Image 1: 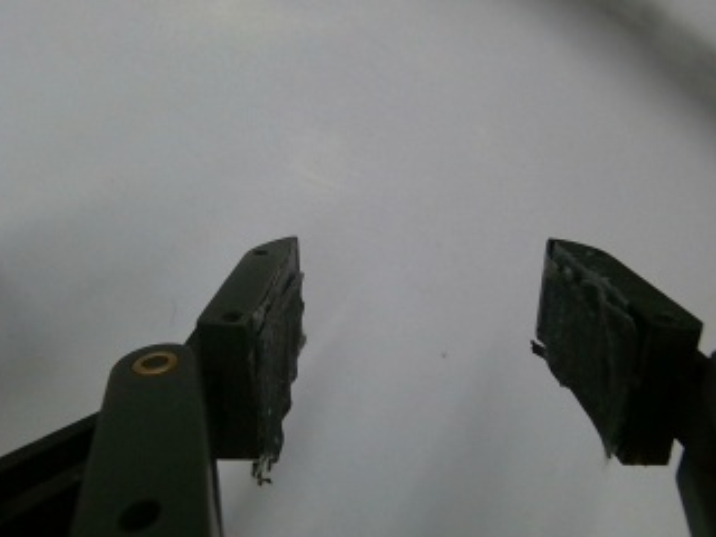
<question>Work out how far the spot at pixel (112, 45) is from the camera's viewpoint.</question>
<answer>19.7cm</answer>
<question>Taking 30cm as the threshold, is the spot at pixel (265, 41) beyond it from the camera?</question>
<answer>No</answer>
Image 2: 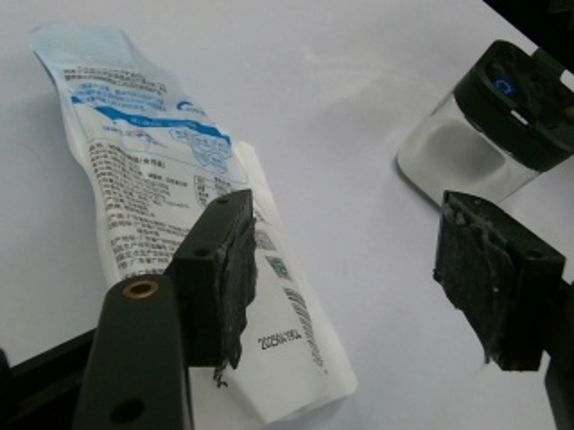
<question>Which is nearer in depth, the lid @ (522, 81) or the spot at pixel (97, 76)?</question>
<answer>The spot at pixel (97, 76)</answer>
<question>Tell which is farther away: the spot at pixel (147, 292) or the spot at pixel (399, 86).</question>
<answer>The spot at pixel (399, 86)</answer>
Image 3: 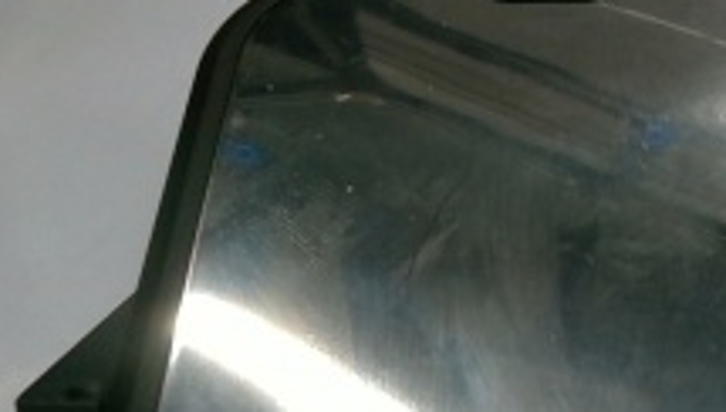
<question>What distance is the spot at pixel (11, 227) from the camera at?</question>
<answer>25.2cm</answer>
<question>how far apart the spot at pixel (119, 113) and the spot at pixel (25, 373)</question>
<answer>10.0cm</answer>
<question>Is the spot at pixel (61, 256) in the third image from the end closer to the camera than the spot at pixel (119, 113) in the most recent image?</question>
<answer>Yes</answer>
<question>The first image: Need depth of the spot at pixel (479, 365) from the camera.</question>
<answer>17.7cm</answer>
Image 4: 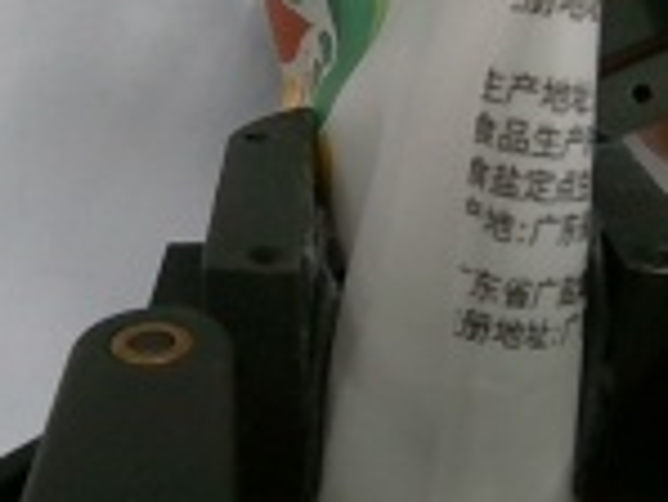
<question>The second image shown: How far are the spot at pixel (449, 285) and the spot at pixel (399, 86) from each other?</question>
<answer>26.8cm</answer>
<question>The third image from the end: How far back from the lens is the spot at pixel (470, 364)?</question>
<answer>20.8cm</answer>
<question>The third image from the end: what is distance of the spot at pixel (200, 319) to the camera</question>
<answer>7.5cm</answer>
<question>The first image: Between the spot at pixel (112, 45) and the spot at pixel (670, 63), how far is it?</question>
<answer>35.4cm</answer>
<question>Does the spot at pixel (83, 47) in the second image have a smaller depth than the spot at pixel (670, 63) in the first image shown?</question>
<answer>Yes</answer>
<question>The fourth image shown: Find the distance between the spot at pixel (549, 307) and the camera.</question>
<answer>7.8cm</answer>
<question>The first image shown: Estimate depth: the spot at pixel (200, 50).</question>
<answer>21.0cm</answer>
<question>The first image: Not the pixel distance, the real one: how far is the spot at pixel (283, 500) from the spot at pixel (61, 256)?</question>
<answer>10.1cm</answer>
